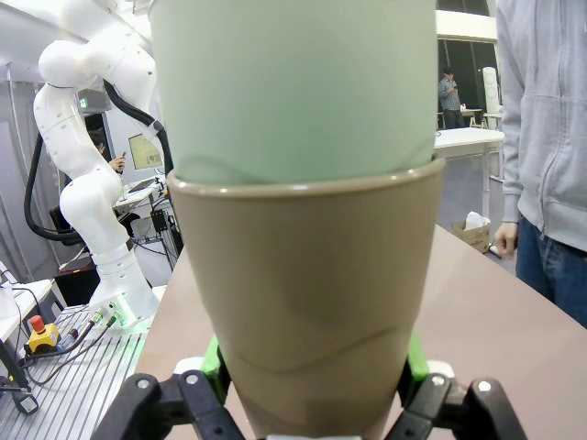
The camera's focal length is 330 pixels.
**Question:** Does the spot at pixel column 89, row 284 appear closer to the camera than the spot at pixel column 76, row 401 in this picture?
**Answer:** No

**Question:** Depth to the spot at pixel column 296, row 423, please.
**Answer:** 9.7 centimetres

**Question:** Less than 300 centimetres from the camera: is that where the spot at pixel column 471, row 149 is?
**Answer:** Yes

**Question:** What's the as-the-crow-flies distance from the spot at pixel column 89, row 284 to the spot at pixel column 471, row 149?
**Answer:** 266.2 centimetres

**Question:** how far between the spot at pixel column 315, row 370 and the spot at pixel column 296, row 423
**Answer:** 3.0 centimetres

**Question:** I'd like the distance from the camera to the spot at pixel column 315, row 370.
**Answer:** 8.3 centimetres

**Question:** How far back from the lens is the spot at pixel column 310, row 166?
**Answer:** 6.3 centimetres

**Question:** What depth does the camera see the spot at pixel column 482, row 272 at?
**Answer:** 48.9 centimetres

